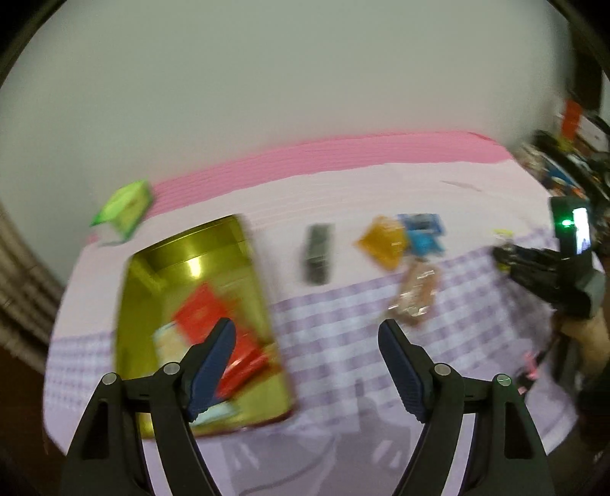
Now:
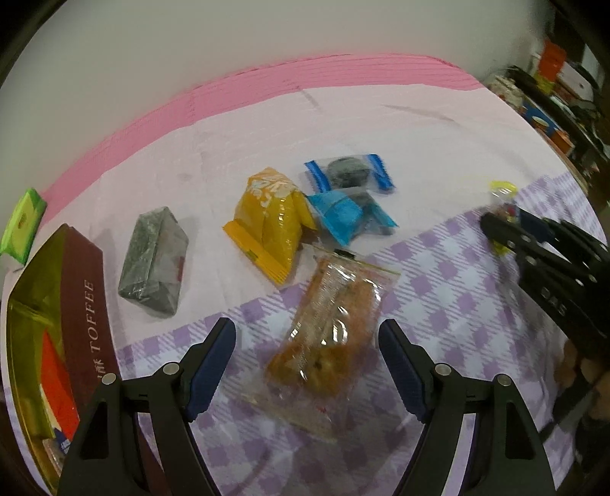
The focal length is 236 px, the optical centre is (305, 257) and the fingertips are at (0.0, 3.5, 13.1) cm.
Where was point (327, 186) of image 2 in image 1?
[410, 228]
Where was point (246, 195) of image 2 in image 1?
[374, 225]
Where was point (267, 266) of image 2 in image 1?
[385, 263]
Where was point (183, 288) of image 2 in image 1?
[332, 270]
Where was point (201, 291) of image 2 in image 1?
[345, 272]
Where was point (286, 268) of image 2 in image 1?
[395, 265]
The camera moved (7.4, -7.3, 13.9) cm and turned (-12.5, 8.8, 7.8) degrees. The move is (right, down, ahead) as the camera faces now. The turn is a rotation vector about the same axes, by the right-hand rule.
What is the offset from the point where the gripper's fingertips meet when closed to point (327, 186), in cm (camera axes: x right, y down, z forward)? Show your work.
Match in image 1: (410, 228)
Lens distortion: too large to triangulate
Depth by eye ≈ 17.2 cm
Right of the camera ≈ 1.7 cm
Down from the camera ≈ -5.4 cm
Offset = (right, down, depth) - fingertips = (1.7, -5.4, 17.2) - (0.0, 3.5, 13.1) = (1.7, -8.9, 4.1) cm
If I closed now, would that point be between the fingertips? no
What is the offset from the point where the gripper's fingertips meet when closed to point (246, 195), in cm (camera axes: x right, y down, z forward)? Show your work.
Match in image 1: (374, 225)
Lens distortion: too large to triangulate
Depth by eye ≈ 14.4 cm
Right of the camera ≈ -3.8 cm
Down from the camera ≈ -4.0 cm
Offset = (right, down, depth) - fingertips = (-3.8, -4.0, 14.4) - (0.0, 3.5, 13.1) = (-3.8, -7.5, 1.3) cm
If I closed now, would that point be between the fingertips? no
